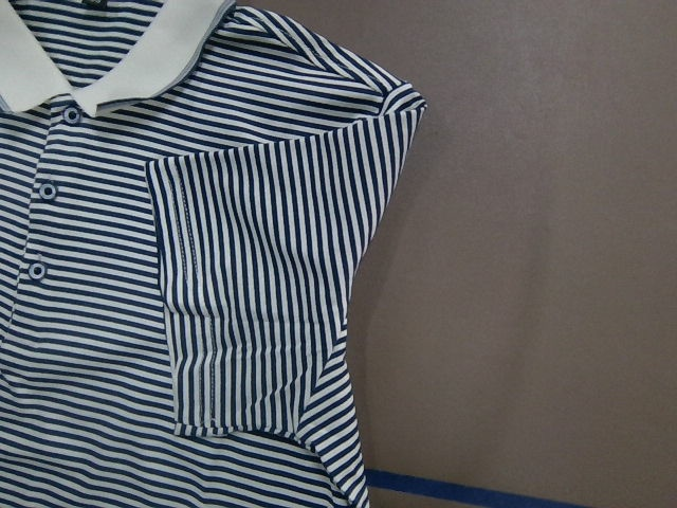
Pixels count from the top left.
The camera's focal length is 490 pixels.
Pixel (310, 320) sits 27.8 centimetres from the camera.
From pixel (374, 323) to pixel (335, 443) it is 6.9 centimetres.
The estimated depth of pixel (374, 323) from the camera is 28.3 centimetres.
Pixel (335, 443) has a depth from the camera of 26.7 centimetres.
